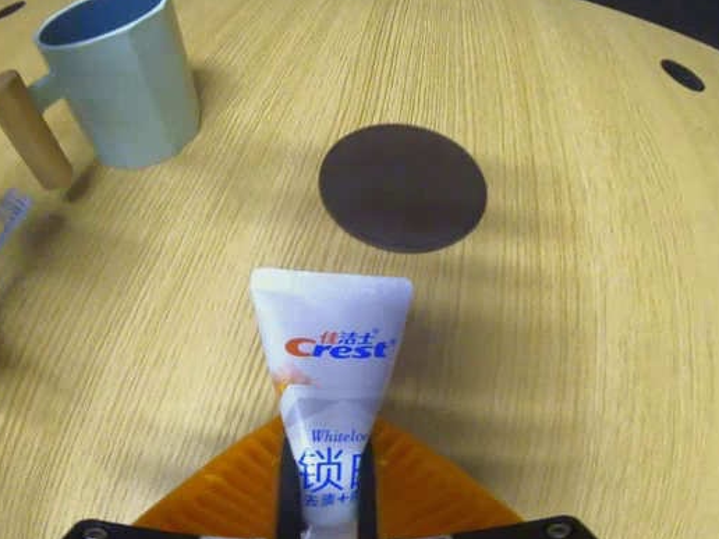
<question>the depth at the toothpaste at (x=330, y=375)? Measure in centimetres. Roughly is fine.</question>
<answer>12 centimetres</answer>
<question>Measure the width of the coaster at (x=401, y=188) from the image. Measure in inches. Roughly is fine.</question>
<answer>3 inches</answer>
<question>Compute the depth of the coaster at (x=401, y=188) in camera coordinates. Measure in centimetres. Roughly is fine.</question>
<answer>22 centimetres</answer>
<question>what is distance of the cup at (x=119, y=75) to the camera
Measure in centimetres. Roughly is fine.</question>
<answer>18 centimetres</answer>
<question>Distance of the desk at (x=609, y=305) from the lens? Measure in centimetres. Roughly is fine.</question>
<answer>18 centimetres</answer>
